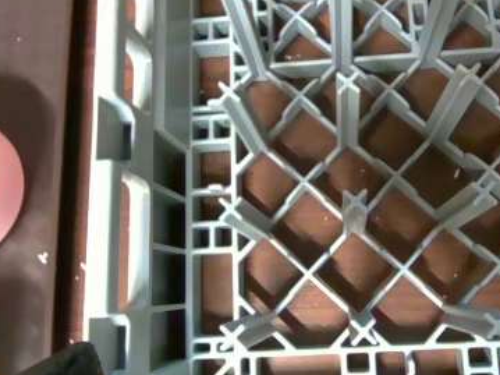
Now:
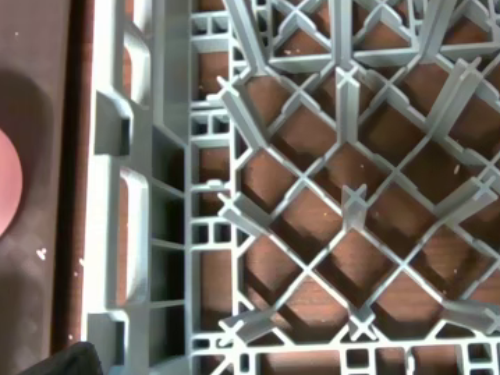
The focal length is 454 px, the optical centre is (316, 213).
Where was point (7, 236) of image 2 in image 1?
[9, 240]
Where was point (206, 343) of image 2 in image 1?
[207, 347]
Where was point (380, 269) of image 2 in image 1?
[381, 274]
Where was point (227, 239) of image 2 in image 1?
[228, 243]
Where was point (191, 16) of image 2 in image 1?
[192, 21]
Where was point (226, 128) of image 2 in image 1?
[227, 133]
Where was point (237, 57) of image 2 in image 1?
[238, 62]
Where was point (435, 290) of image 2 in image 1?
[435, 295]
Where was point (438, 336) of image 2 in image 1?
[438, 341]
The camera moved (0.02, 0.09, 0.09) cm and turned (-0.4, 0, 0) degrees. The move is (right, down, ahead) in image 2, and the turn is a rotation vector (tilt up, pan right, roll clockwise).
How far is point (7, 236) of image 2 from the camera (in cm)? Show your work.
Same point in image 1: (9, 240)
Lens distortion: small
With the camera's turn undone = (9, 240) rotated by (0.4, 0, 0) degrees = (9, 237)
Parallax in x = 9 - 7 = 2 px, too small to triangulate
Estimated depth ≈ 28.9 cm
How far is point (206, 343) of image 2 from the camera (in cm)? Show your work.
Same point in image 1: (207, 347)
Lens distortion: small
With the camera's turn undone = (207, 347) rotated by (0.4, 0, 0) degrees = (207, 344)
Parallax in x = 207 - 206 = 1 px, too small to triangulate
Estimated depth ≈ 27.7 cm
